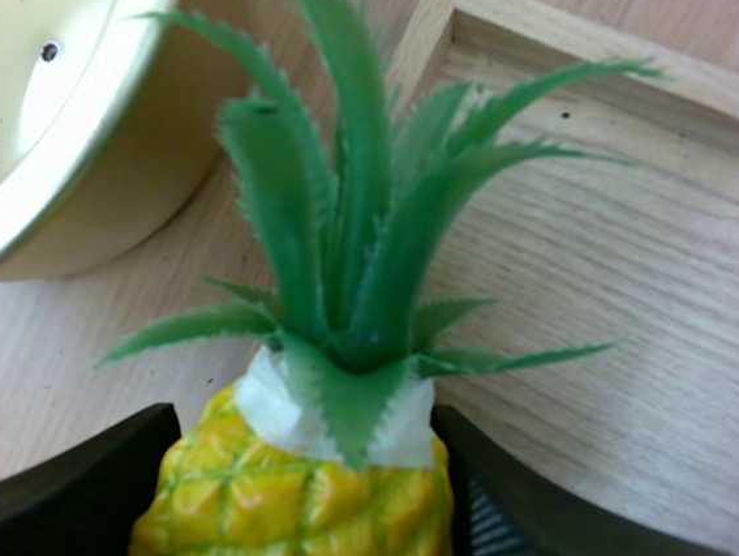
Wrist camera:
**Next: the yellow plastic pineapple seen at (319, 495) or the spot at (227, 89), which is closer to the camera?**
yellow plastic pineapple seen at (319, 495)

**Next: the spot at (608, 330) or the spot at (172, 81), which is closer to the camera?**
spot at (172, 81)

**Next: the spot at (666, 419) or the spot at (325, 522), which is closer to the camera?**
spot at (325, 522)

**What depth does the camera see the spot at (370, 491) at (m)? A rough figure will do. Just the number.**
0.08

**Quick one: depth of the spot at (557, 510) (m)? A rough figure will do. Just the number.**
0.07

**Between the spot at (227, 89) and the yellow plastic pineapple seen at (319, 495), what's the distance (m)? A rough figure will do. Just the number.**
0.10

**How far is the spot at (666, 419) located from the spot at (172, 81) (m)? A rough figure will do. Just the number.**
0.13

